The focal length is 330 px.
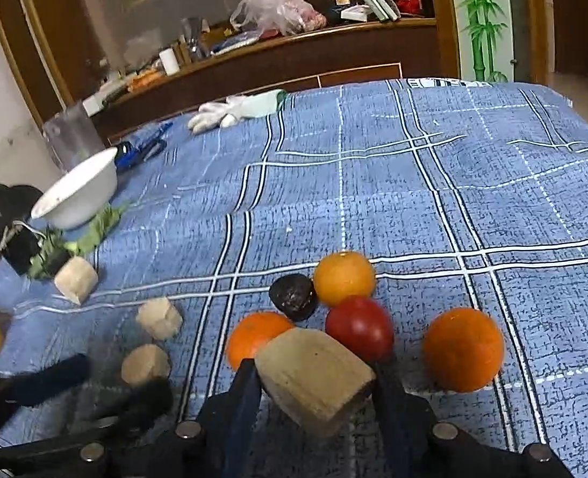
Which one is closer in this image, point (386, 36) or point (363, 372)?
point (363, 372)

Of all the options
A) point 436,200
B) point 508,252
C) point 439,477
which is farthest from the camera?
point 436,200

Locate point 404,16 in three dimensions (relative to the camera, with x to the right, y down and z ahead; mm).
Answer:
(228, -500, 579)

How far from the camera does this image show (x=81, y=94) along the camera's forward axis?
899 millimetres

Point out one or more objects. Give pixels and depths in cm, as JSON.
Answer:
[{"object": "tan block", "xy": [315, 379], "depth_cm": 9.0}, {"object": "dark fruit", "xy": [292, 297], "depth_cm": 15.4}, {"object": "red fruit", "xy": [360, 327], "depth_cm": 12.3}]

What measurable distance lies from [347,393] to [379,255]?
0.344ft

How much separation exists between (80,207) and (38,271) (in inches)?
3.61

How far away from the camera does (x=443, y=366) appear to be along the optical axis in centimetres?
10.3

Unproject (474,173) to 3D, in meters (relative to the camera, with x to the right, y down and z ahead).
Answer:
(0.130, -0.052, 0.214)

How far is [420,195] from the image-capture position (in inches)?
8.24

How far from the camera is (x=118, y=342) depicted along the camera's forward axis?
180mm

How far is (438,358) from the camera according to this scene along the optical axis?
4.14 inches

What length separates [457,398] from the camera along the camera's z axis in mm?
108

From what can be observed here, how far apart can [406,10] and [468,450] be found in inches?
31.81

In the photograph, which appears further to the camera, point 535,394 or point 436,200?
point 436,200

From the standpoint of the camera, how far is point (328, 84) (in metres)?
0.698

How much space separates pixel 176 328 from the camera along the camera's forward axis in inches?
6.81

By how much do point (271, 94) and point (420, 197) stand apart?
290 mm
